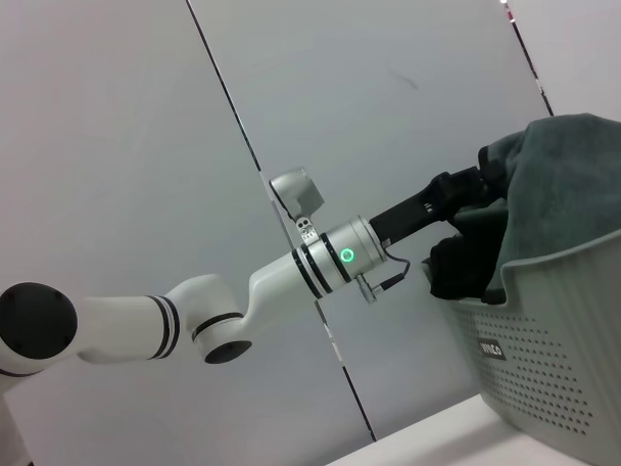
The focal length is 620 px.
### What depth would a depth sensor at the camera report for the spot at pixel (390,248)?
about 81.2 cm

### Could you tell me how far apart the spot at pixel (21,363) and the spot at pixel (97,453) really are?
about 36.8 cm

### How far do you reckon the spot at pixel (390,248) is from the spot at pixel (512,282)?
about 31.2 cm

